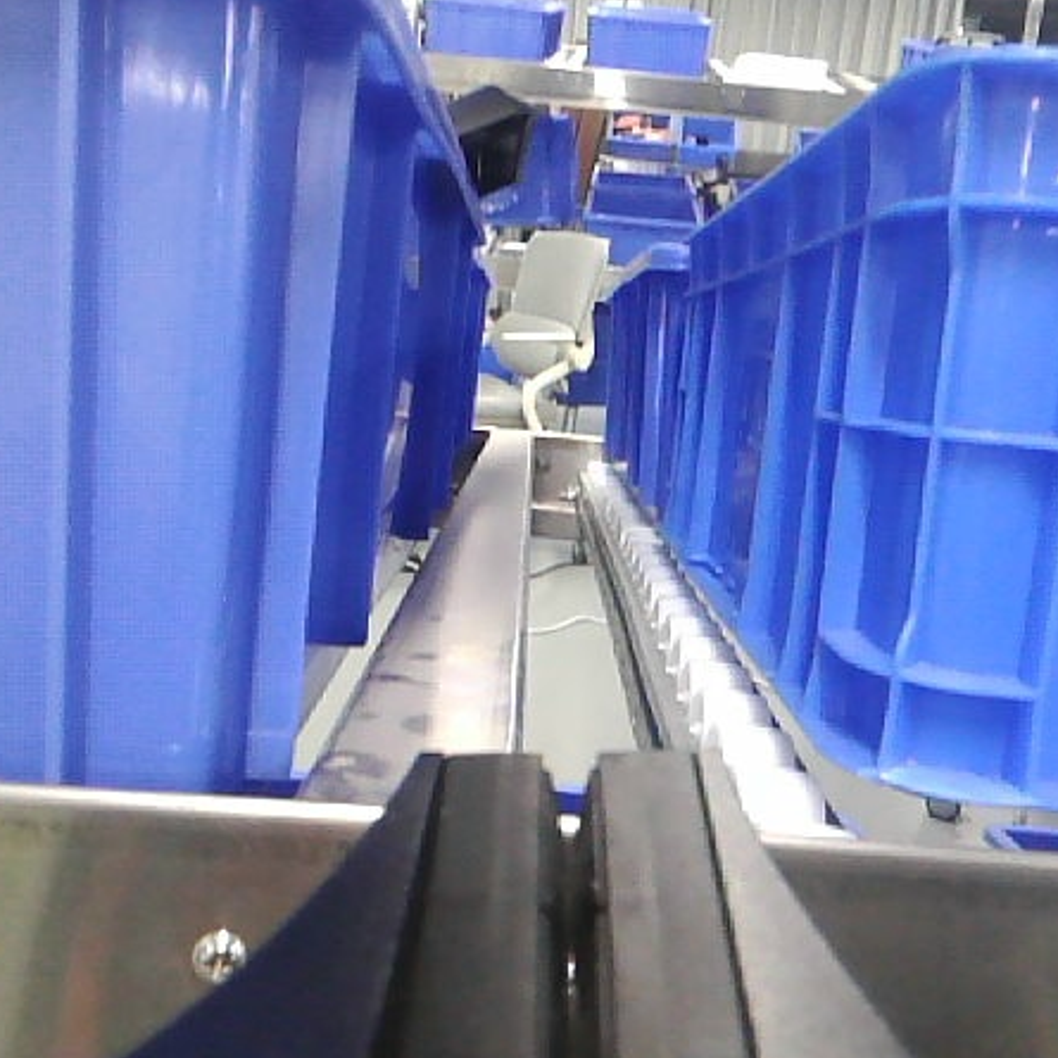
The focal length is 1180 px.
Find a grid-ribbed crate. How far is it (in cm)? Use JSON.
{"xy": [1052, 450], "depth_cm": 24.5}
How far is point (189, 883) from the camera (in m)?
0.197
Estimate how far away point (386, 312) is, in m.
0.373
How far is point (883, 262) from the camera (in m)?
0.278
